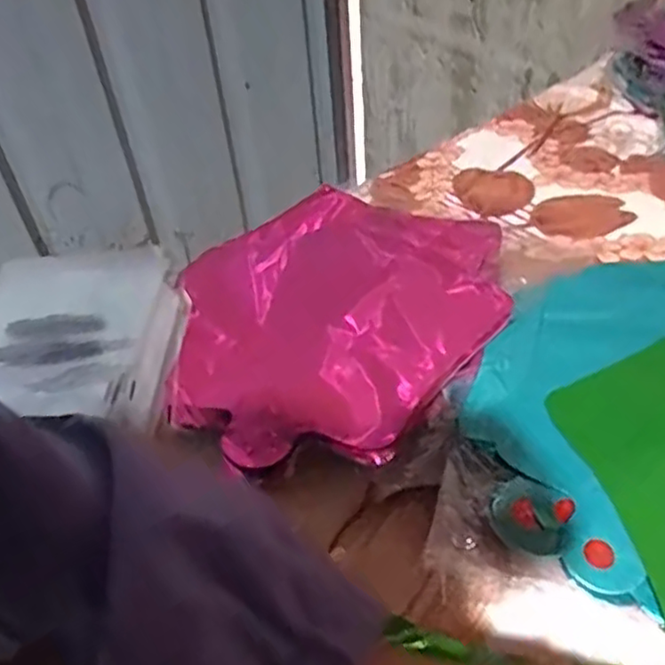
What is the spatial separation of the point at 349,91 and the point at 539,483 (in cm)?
147.9

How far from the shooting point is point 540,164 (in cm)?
67.7

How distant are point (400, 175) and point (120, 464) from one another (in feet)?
1.58

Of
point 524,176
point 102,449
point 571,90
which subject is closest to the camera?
point 102,449

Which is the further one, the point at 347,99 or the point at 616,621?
the point at 347,99

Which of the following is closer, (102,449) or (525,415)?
(102,449)

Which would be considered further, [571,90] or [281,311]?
[571,90]

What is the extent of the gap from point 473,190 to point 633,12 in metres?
0.37

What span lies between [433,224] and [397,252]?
0.06 metres

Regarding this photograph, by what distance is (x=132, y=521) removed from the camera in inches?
9.79

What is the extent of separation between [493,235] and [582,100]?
0.30 m

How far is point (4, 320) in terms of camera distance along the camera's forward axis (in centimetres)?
47.5

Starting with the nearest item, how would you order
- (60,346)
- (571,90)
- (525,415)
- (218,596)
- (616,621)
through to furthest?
(218,596) → (616,621) → (525,415) → (60,346) → (571,90)

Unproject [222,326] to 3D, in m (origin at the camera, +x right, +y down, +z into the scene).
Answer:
(-0.080, -0.004, 0.494)

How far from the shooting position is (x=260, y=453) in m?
0.41

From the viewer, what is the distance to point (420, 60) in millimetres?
1311

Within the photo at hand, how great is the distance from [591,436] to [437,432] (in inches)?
3.58

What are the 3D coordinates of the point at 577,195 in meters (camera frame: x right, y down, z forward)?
(0.228, -0.128, 0.634)

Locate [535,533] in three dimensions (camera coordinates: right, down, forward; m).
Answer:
(0.109, 0.108, 0.365)

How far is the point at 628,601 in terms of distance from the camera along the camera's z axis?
0.34 m

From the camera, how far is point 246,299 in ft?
1.65

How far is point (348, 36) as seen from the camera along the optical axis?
159.6cm

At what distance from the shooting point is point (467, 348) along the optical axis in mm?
462
